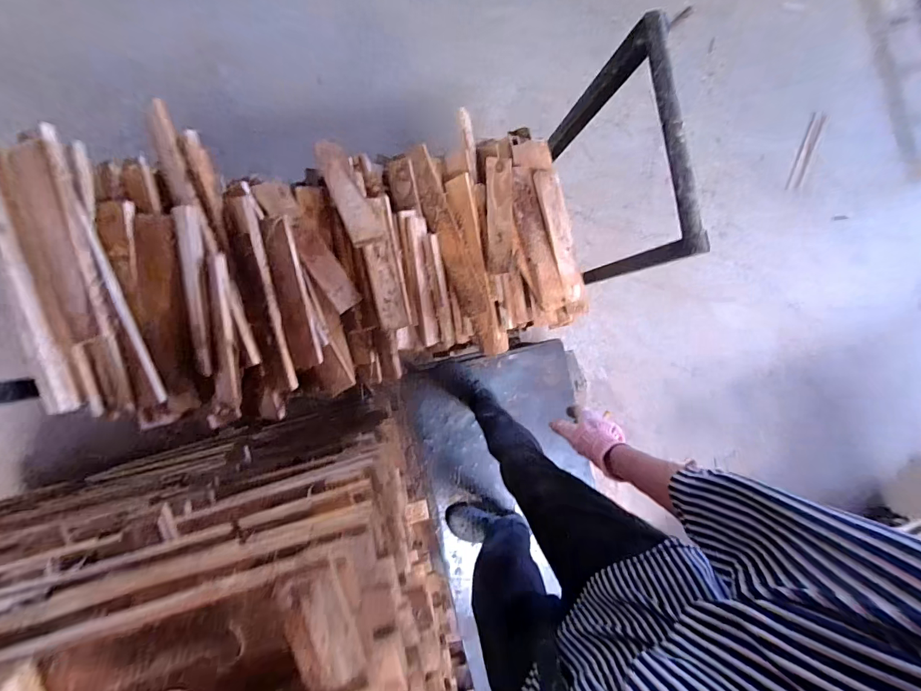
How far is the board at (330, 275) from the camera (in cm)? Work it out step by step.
Edges: (294, 227), (351, 308)
Actual span ≈ 22.6 cm
Apparent span = √((351 − 294)² + (308 − 227)²) = 99 px
Focal length ≈ 400 px
Depth = focal length × actual span / apparent span = 400 × 22.6 / 99 = 91.3 cm
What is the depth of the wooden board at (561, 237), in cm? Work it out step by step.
Edges: (543, 169), (579, 307)
Actual span ≈ 37.7 cm
Apparent span = √((579 − 543)² + (307 − 169)²) = 143 px
Depth = focal length × actual span / apparent span = 400 × 37.7 / 143 = 105.5 cm
